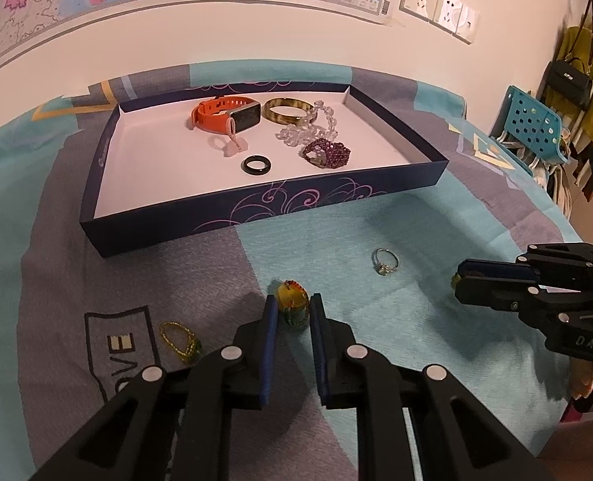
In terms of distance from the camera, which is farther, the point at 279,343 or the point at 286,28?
the point at 286,28

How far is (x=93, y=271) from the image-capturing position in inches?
4.82

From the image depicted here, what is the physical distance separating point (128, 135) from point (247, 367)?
0.26m

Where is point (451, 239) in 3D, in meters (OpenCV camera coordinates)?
(0.129, -0.001, 0.190)

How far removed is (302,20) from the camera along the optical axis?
0.28 meters

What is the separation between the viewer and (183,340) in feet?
0.37

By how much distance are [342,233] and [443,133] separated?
1.044ft

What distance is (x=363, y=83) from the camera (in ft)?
1.23

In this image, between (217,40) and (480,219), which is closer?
(480,219)

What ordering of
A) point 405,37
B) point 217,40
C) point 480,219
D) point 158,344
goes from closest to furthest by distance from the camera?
point 158,344, point 480,219, point 217,40, point 405,37

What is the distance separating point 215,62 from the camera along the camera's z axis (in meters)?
0.28

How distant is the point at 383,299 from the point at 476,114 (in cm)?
77.0

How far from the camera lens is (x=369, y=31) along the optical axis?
12.53 inches

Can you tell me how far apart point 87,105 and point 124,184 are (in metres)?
0.20

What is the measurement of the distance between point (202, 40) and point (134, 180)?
0.757 feet

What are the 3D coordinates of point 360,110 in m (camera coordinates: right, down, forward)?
(0.085, -0.171, 0.305)

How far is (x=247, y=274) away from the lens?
143mm

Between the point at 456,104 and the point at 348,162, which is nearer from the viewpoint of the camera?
the point at 348,162

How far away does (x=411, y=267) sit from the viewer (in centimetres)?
16.4

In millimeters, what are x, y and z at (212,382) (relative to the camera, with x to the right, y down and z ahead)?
(-24, 41, 65)

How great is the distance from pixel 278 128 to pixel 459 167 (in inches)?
9.07

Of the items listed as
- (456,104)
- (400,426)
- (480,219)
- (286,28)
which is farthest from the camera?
(456,104)

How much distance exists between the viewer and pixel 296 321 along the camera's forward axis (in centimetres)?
12.7
